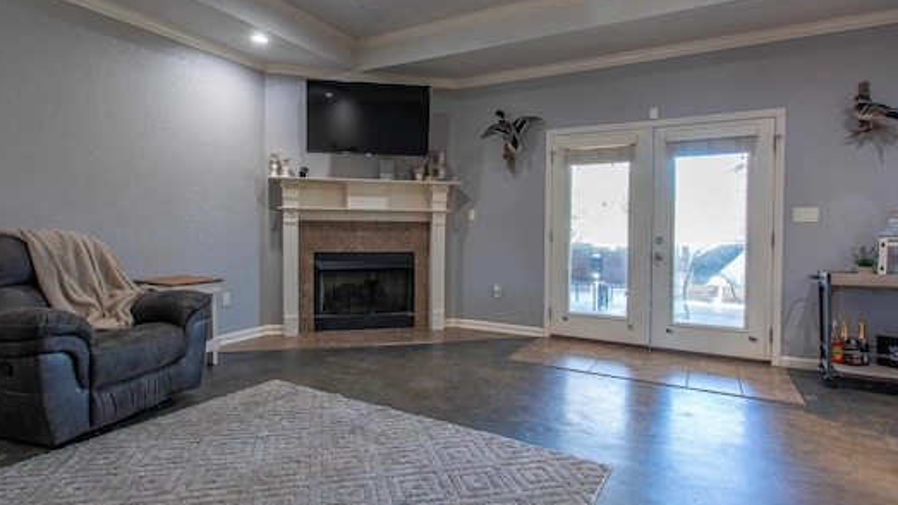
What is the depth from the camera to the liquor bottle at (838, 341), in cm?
367.4
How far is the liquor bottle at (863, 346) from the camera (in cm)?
366.7
